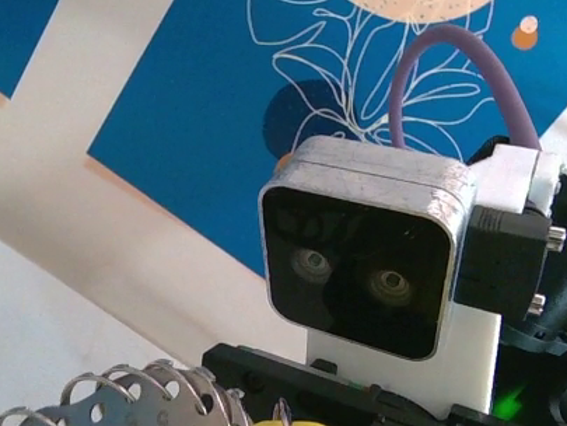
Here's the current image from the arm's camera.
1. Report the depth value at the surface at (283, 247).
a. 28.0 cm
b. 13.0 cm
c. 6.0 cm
b. 13.0 cm
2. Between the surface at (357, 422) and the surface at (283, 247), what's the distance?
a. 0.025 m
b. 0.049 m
b. 0.049 m
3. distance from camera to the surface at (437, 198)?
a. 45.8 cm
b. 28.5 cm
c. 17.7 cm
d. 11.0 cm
d. 11.0 cm
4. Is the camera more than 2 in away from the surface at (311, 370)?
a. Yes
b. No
a. Yes
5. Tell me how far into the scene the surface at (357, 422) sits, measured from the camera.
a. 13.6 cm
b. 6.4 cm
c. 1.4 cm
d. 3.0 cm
a. 13.6 cm
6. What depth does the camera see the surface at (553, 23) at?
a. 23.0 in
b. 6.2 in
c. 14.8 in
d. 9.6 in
a. 23.0 in
